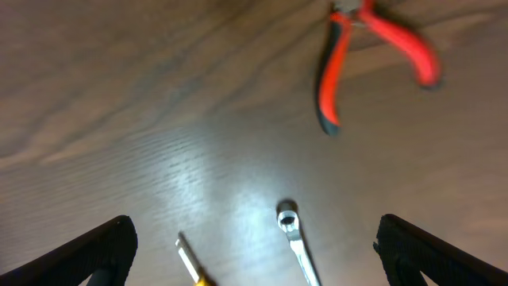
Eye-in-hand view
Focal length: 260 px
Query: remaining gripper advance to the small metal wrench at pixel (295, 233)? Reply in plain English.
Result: Along where the gripper points, the separation between its tips and the small metal wrench at pixel (295, 233) is 10.3 cm.
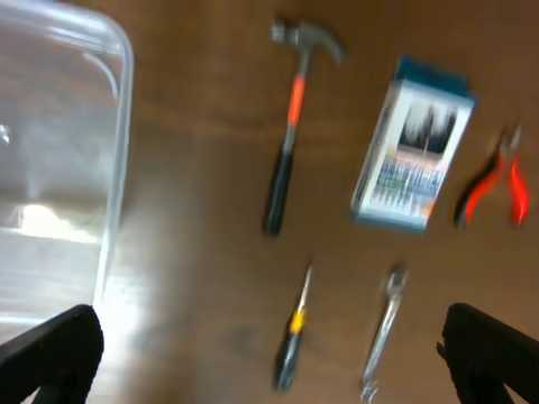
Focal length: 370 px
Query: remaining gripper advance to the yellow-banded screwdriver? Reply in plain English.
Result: Along where the gripper points, the separation between its tips and the yellow-banded screwdriver is 21.1 cm.
